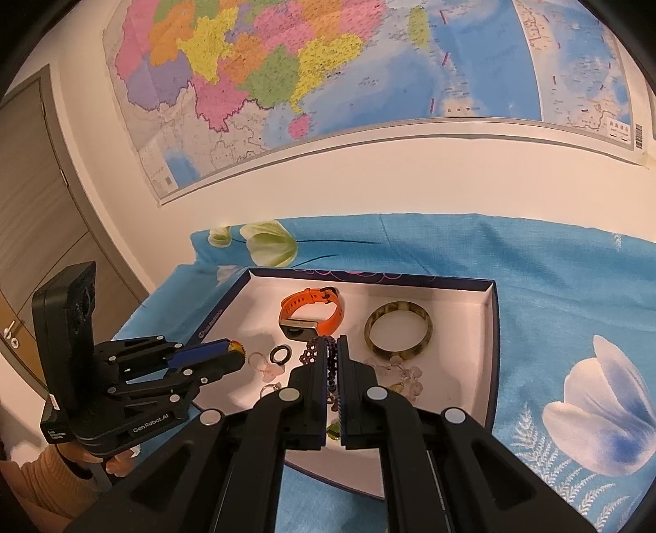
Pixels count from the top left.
* **depth separation the surface at (202, 111) to the surface at (227, 262):** 19.7 cm.
* **far object the surface at (234, 219) vs the surface at (331, 150):** The surface at (234, 219).
* **camera range to the surface at (504, 399):** 14.0 cm.
* **depth at the surface at (529, 281):** 20.9 cm.
